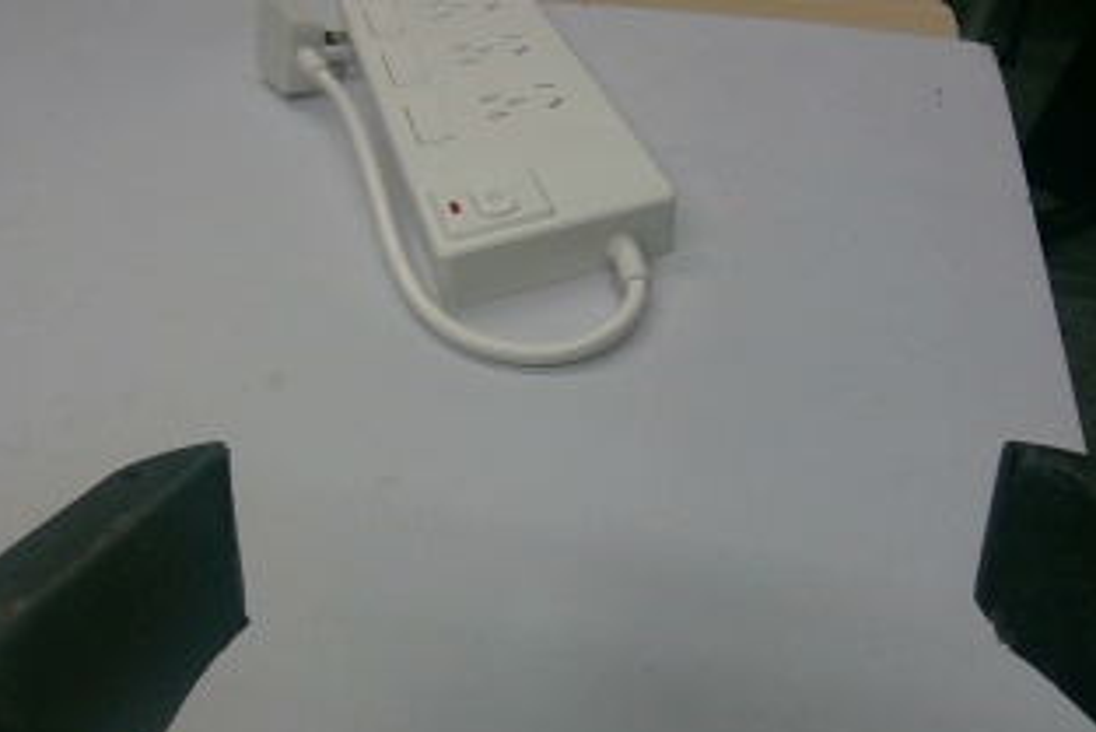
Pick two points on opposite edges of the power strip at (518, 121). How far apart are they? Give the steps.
Actual size ≈ 8.6 cm
Edges: (397, 164), (599, 93)
Size in pixels = sqrt((599 - 397)^2 + (164 - 93)^2) = 214 px
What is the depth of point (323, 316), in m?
0.27
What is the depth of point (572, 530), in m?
0.21
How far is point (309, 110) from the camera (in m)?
0.35
